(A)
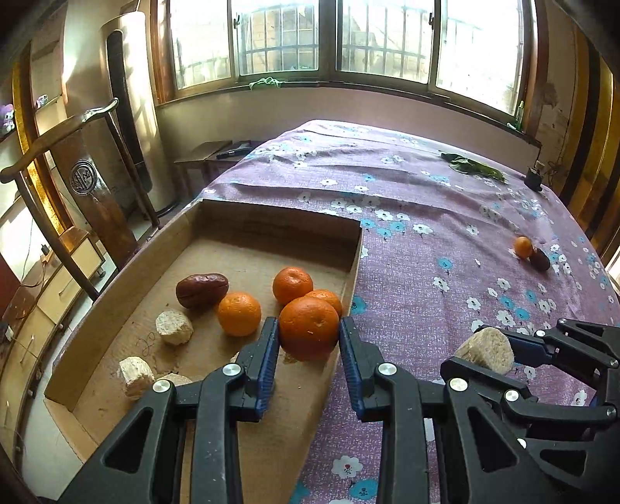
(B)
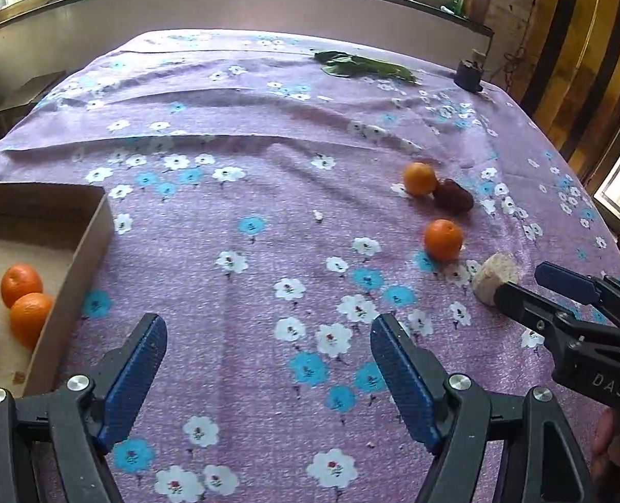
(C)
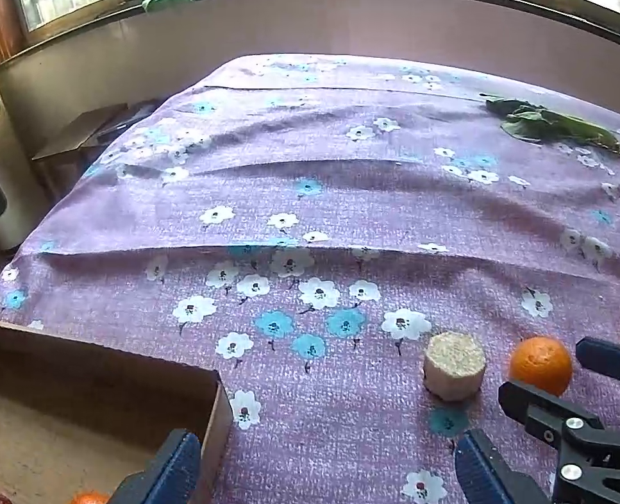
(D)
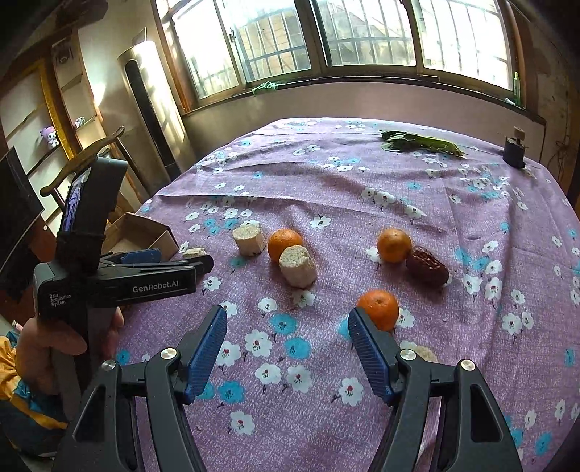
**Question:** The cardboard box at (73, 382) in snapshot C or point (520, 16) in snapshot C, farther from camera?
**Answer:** Point (520, 16) in snapshot C.

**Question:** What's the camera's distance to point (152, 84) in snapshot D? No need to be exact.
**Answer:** Around 47 inches.

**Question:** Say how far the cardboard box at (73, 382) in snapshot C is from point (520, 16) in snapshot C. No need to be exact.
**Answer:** It's about 52 inches.

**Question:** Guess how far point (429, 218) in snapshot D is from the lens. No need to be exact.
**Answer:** Estimated at 9 inches.

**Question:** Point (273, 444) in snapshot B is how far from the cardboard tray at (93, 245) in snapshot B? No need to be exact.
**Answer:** I get 7 inches.

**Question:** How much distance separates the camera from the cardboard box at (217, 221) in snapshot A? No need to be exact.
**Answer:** That's 11 inches.

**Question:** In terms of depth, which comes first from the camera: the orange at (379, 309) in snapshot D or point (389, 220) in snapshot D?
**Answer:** Going with the orange at (379, 309) in snapshot D.

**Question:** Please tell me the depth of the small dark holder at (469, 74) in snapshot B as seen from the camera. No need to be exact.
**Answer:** 21 inches or so.

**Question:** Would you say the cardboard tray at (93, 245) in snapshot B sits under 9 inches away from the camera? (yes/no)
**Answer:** yes

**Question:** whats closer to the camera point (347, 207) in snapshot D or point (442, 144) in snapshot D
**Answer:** Point (347, 207) in snapshot D.

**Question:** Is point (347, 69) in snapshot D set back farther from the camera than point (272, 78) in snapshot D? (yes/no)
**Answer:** no

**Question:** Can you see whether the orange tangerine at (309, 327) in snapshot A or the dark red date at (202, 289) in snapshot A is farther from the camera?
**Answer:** My answer is the dark red date.

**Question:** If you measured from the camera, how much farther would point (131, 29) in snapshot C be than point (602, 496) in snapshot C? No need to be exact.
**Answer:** That's about 44 inches.

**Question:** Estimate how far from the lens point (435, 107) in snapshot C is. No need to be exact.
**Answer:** The camera is 18 inches from point (435, 107) in snapshot C.

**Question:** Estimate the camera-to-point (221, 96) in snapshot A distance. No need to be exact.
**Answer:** 48 inches or so.

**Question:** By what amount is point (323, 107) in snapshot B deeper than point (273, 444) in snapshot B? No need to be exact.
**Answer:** Point (323, 107) in snapshot B is farther by 8 inches.

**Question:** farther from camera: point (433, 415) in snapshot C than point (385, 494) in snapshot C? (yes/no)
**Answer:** yes

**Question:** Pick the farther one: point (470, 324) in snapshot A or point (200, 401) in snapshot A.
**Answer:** Point (470, 324) in snapshot A, by depth.

